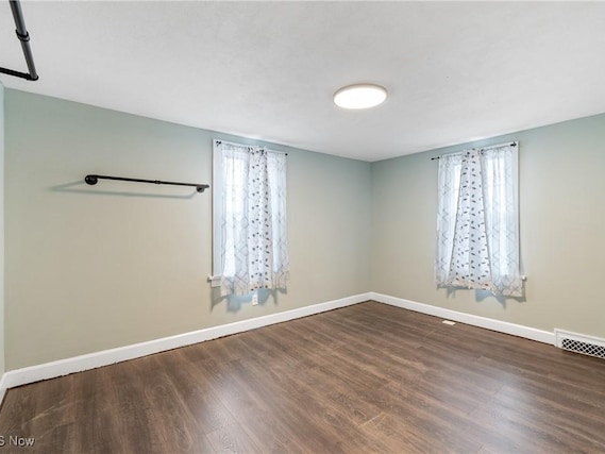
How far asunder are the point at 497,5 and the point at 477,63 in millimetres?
517

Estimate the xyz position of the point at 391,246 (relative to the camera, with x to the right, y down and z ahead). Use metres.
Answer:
(1.41, 0.30, 4.48)

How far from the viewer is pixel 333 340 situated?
3.14 metres

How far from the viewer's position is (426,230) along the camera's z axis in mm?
4024

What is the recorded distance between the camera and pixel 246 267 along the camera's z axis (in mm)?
3361

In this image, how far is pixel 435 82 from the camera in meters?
2.09

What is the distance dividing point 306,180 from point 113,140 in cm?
225

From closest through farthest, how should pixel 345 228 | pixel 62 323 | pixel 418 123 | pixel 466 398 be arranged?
pixel 466 398, pixel 62 323, pixel 418 123, pixel 345 228

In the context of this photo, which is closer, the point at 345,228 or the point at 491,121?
the point at 491,121

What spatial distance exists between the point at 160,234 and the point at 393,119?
259 centimetres

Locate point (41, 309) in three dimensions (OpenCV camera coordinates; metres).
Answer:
(-2.08, 0.67, 2.43)

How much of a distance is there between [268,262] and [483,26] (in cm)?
291

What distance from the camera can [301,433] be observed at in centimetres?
173

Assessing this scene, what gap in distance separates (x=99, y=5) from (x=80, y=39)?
0.39 metres

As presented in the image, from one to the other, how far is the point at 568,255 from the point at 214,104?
373 cm

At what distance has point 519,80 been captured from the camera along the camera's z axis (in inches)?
79.7

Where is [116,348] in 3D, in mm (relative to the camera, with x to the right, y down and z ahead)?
(-1673, 1097, 2708)

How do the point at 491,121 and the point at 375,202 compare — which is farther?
the point at 375,202

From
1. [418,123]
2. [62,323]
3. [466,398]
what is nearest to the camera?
[466,398]

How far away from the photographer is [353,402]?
2014mm

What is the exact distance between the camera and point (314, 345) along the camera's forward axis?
9.95 ft

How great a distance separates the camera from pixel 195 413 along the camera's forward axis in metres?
1.95

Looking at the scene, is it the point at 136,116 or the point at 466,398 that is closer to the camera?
the point at 466,398
